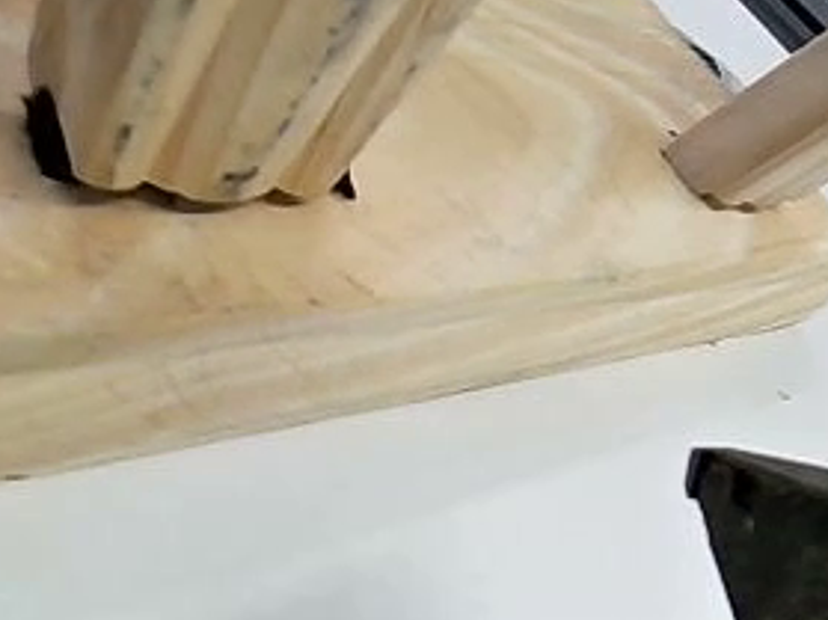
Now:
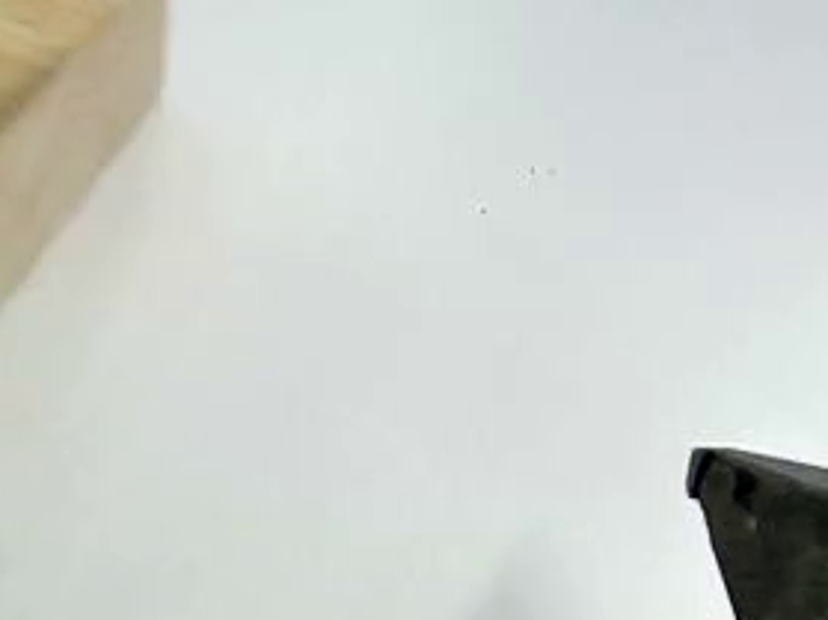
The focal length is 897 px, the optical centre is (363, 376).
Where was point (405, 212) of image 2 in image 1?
hidden
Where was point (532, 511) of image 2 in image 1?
out of view
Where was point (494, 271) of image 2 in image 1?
hidden
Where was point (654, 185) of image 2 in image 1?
out of view
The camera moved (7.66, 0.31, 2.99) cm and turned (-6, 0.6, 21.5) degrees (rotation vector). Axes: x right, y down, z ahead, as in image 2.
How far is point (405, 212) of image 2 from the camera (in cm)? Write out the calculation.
Match in image 1: hidden, so can't triangulate
Estimated depth ≈ 17.5 cm
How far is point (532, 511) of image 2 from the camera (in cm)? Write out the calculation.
Match in image 1: out of view, so can't triangulate
Estimated depth ≈ 13.5 cm
